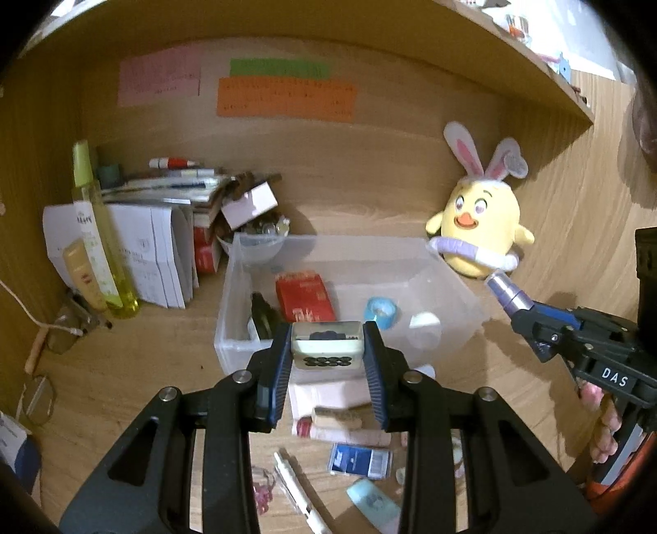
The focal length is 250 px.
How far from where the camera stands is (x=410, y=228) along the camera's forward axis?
0.482m

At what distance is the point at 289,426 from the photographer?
0.185m

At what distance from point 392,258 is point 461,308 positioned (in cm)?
12.5

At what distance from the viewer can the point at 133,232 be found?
0.699 feet

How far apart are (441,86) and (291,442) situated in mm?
533

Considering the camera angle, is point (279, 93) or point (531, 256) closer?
point (279, 93)

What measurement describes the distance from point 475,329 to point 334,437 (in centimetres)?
18.0

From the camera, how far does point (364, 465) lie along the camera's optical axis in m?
0.154

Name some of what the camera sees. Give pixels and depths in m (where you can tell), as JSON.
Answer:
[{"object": "yellow plush chick", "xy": [478, 230], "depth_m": 0.349}, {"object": "blue card", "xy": [359, 460], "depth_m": 0.157}, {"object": "white roll", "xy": [425, 320]}, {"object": "blue tape roll", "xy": [380, 310], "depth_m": 0.294}, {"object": "red packet", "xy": [304, 295], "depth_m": 0.290}, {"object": "pen", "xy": [295, 489]}]

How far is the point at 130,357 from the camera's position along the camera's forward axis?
201 millimetres

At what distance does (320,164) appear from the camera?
14.88 inches

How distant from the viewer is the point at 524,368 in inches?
9.65

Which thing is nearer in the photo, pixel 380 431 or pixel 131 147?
pixel 380 431

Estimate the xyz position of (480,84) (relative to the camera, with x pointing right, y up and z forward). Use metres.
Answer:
(0.288, 0.340, 0.317)

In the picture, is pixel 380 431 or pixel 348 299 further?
pixel 348 299

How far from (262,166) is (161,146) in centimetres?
17.2

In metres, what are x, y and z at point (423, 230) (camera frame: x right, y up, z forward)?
(0.198, 0.072, 0.492)

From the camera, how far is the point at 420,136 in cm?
37.8
